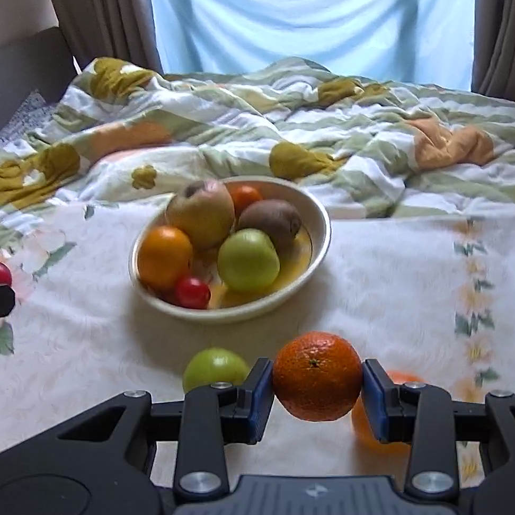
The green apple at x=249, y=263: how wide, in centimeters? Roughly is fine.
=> 5 cm
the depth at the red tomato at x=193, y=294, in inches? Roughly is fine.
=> 13 in
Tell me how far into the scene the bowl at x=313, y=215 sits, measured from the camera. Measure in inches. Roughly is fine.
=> 15 in
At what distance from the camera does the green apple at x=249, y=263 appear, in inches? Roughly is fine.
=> 13 in
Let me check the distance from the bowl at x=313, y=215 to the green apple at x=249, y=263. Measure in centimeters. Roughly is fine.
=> 10 cm
